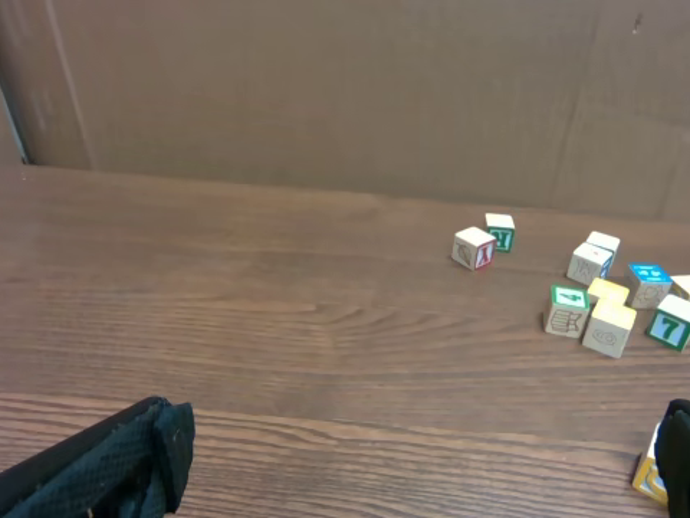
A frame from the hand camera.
[request] Determine whether the white acorn cube located at 473,242 is narrower than 20 mm.
[reply] no
[request] Find the distance between the white acorn cube located at 473,242 and the camera. Tell me briefly.
[reply] The camera is separated from the white acorn cube located at 473,242 by 460 mm.
